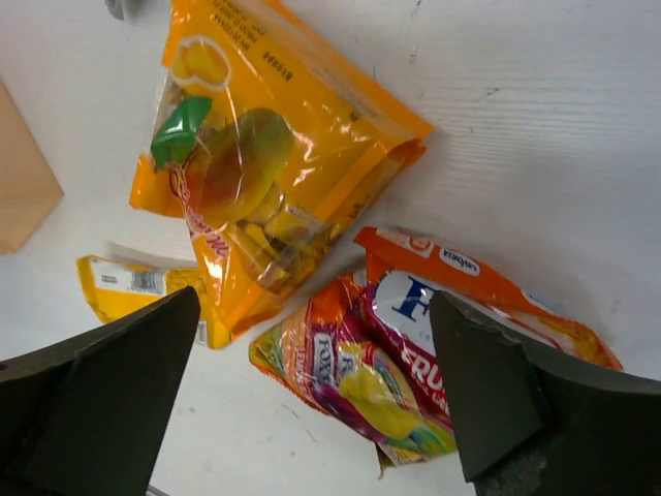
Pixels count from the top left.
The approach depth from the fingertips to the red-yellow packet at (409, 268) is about 0.039 metres.
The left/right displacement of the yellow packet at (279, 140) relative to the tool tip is 0.016 metres left.
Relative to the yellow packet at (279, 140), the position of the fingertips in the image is lower.
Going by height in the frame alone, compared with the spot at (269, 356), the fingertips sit higher.
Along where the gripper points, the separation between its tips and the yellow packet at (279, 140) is 0.065 metres.
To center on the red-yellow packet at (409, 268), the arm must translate right.
